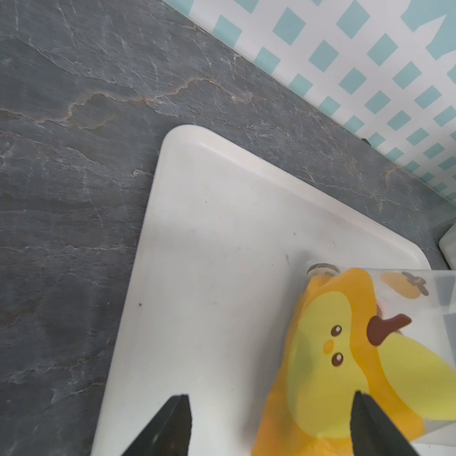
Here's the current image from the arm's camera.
What's the straight-line gap from fingertip to the ziploc bag located at (374, 320)? Use inches. Tell me briefly. About 3.9 inches.
from the fingertips, is the white tray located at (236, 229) under 2.6 inches away
True or false? False.
